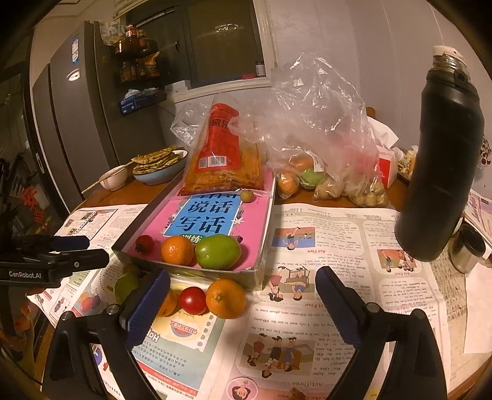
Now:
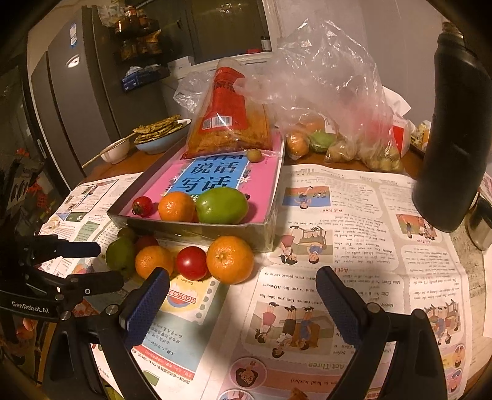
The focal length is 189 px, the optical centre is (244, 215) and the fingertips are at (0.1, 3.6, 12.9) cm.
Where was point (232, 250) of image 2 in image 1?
[227, 292]
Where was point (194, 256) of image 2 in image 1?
[195, 295]
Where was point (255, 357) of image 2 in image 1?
[247, 377]
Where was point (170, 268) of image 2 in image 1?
[173, 303]
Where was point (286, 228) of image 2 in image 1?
[274, 268]
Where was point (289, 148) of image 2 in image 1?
[280, 188]
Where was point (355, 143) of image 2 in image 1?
[342, 182]
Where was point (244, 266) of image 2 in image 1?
[237, 304]
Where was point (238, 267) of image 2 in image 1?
[232, 305]
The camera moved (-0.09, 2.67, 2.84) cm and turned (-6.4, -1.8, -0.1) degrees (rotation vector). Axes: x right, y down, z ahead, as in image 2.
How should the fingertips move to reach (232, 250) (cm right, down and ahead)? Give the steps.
Same point in image 1: (227, 292)
Lens distortion: too large to triangulate
Depth by eye: about 14.9 cm
Right of the camera = (x - centre x) * depth / focal length = (232 - 244) * 14.9 / 189 = -0.9 cm
Down from the camera = (y - centre y) * depth / focal length = (250 - 215) * 14.9 / 189 = 2.8 cm
From the fingertips = (right, down, depth) - fingertips = (-0.9, 2.8, 14.9) - (0.1, 3.6, 12.9) = (-1.0, -0.8, 2.0) cm
Between the fingers? no
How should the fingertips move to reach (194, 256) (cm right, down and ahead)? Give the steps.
Same point in image 1: (195, 295)
Lens distortion: too large to triangulate
Depth by eye: about 16.1 cm
Right of the camera: about -4.4 cm
Down from the camera: about 3.7 cm
From the fingertips = (right, down, depth) - fingertips = (-4.4, 3.7, 16.1) - (0.1, 3.6, 12.9) = (-4.5, 0.1, 3.2) cm
Between the fingers? no
